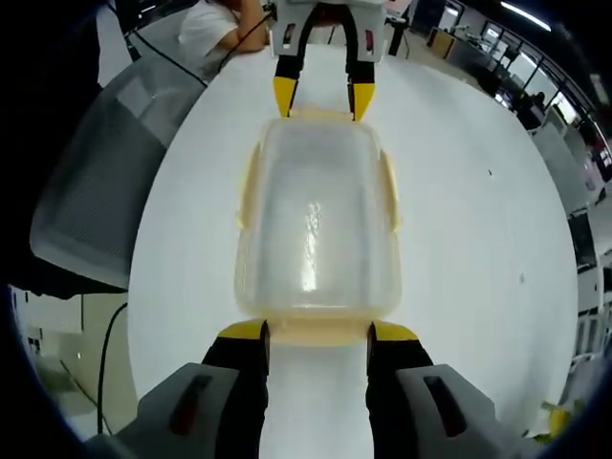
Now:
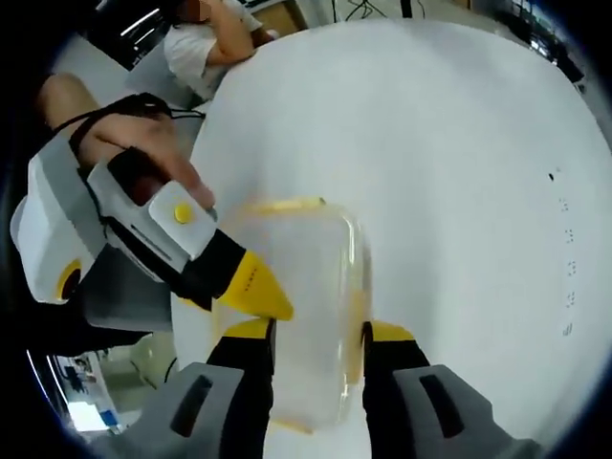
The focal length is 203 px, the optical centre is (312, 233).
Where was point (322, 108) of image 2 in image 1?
[327, 98]
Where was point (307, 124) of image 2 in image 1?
[314, 105]
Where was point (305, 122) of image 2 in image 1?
[312, 103]
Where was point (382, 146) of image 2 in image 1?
[373, 129]
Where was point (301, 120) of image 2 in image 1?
[309, 101]
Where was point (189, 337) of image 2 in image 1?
[151, 287]
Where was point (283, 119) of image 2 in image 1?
hidden
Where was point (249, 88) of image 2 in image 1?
[258, 72]
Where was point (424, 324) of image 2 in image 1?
[415, 249]
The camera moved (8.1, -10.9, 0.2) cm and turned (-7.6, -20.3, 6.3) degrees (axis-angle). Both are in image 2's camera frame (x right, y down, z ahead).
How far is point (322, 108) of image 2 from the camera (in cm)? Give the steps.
Same point in image 1: (327, 98)
Lens distortion: too large to triangulate
Depth by eye: about 24.2 cm
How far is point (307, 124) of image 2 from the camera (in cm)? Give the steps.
Same point in image 1: (314, 105)
Lens distortion: too large to triangulate
Depth by eye: about 24.4 cm
